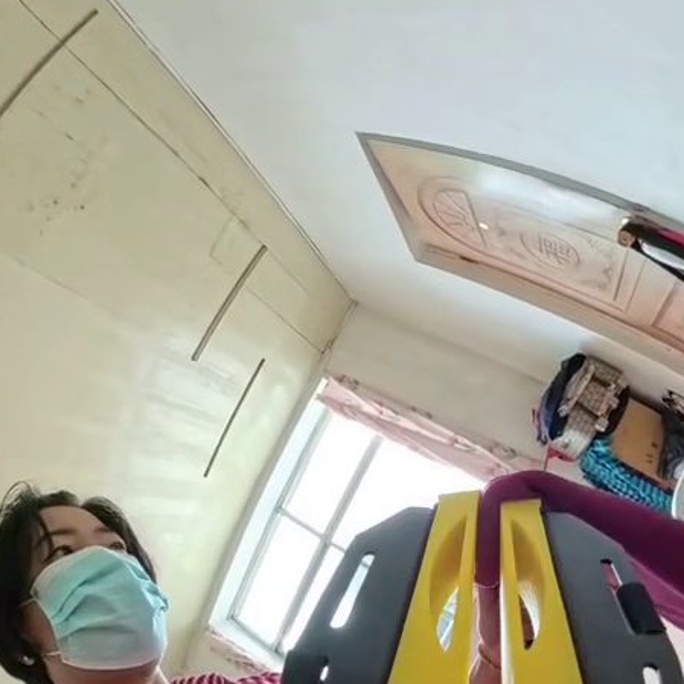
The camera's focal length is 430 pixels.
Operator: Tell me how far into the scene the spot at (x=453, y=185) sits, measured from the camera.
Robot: about 57.5 inches
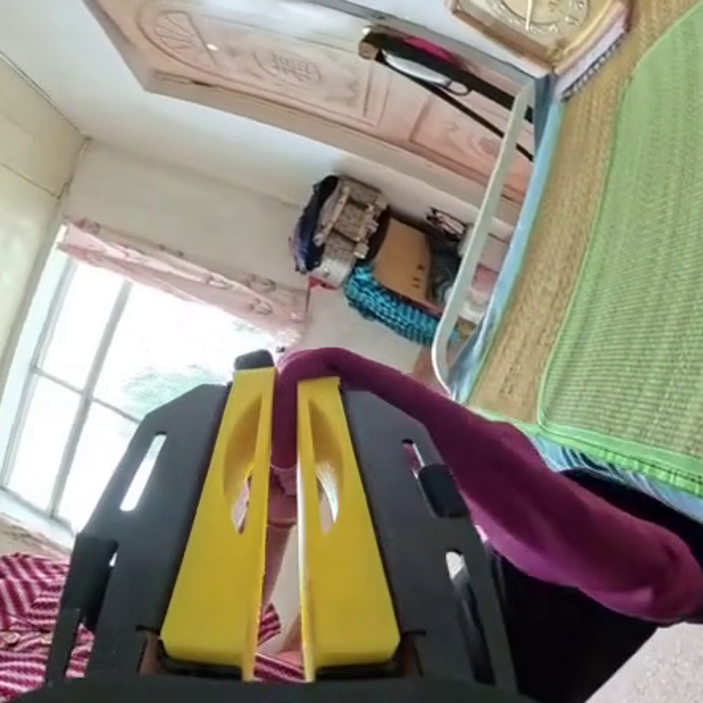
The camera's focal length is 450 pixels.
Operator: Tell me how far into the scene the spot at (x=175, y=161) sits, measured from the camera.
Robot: about 89.4 inches
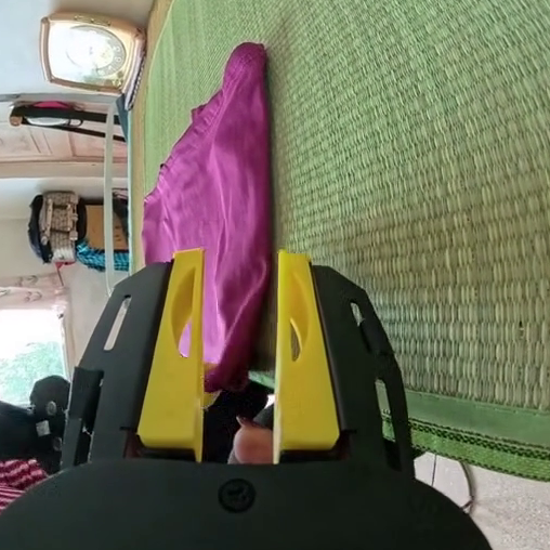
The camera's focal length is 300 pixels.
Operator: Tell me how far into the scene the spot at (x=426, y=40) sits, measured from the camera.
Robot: about 3.5 inches
